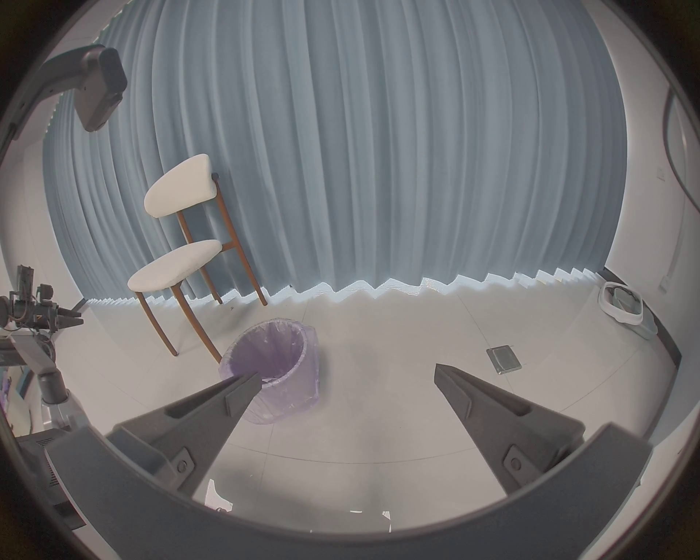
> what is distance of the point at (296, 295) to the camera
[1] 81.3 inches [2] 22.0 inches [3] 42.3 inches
[3] 42.3 inches
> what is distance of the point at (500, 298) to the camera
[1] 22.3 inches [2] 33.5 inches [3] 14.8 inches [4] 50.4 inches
[2] 33.5 inches
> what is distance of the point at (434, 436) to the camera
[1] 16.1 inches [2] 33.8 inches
[1] 16.1 inches
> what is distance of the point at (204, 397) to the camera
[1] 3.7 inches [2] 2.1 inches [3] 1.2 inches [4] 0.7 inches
[2] 2.1 inches
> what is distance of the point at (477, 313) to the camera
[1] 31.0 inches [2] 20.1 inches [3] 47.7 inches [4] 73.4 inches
[1] 31.0 inches
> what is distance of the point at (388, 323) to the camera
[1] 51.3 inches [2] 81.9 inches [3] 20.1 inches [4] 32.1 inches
[4] 32.1 inches
